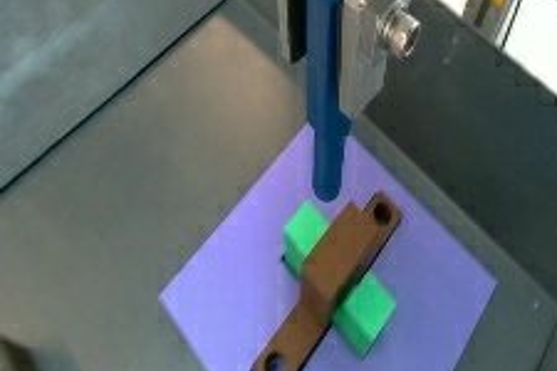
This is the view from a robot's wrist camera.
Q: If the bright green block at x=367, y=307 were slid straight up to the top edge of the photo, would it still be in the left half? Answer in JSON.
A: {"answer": "no"}
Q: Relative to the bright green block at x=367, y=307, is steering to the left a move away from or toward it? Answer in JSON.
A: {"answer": "away from"}
